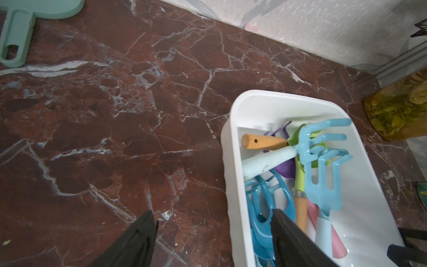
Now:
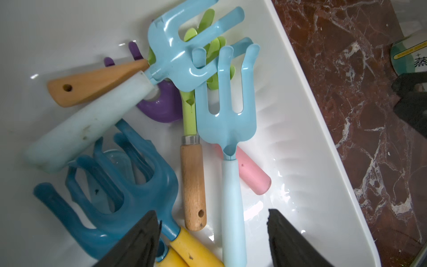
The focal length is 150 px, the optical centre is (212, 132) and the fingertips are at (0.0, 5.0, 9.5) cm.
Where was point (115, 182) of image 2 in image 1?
[266, 202]
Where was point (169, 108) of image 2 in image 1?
[287, 169]
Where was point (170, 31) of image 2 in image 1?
[308, 132]
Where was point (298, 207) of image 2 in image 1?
out of view
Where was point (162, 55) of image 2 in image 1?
[300, 141]
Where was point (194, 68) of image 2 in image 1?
[307, 153]
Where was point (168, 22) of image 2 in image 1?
[310, 128]
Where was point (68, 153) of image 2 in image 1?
[254, 175]
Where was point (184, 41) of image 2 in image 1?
[309, 138]
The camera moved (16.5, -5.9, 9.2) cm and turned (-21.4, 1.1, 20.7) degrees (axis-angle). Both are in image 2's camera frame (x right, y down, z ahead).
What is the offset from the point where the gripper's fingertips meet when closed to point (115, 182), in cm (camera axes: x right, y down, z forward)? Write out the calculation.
Match in image 1: (266, 202)
Lens distortion: small
Without the rotation = (266, 202) rotated by (21.4, -1.1, -20.7) degrees = (269, 122)
Disparity in x = 269 − 115 = 154 px
Pixels from centre = 269 − 212 = 57 px
Depth = (focal length × move right − pixels from centre × move ahead) / disparity = (150 × 16.5 − 57 × 9.2) / 154 = (2475 − 524.4) / 154 = 1950.6 / 154 = 12.7 cm
Right of the camera ≈ -8.3 cm
Down from the camera ≈ 3.9 cm
From the fingertips = (right, down, depth) − fingertips = (-8.3, 3.9, 12.7) − (0.0, 5.0, 9.5) = (-8.3, -1.1, 3.2) cm
If I closed now, would that point be between the fingertips? no
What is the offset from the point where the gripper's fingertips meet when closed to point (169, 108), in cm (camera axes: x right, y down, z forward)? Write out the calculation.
Match in image 1: (287, 169)
Lens distortion: small
Without the rotation = (287, 169) rotated by (21.4, -1.1, -20.7) degrees = (282, 85)
Disparity in x = 282 − 169 = 113 px
Pixels from centre = 282 − 212 = 70 px
Depth = (focal length × move right − pixels from centre × move ahead) / disparity = (150 × 16.5 − 70 × 9.2) / 113 = (2475 − 644) / 113 = 1831 / 113 = 16.2 cm
Right of the camera ≈ -4.7 cm
Down from the camera ≈ -2.4 cm
From the fingertips = (right, down, depth) − fingertips = (-4.7, -2.4, 16.2) − (0.0, 5.0, 9.5) = (-4.7, -7.4, 6.7) cm
If I closed now, would that point be between the fingertips? no
